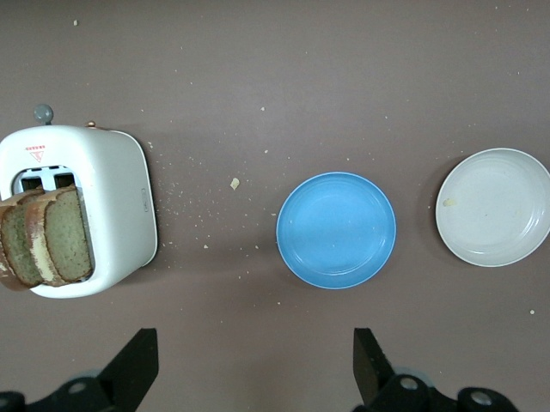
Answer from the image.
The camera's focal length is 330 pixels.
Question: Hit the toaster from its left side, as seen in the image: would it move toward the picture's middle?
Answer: Yes.

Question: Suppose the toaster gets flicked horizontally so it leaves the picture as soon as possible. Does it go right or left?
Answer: Left.

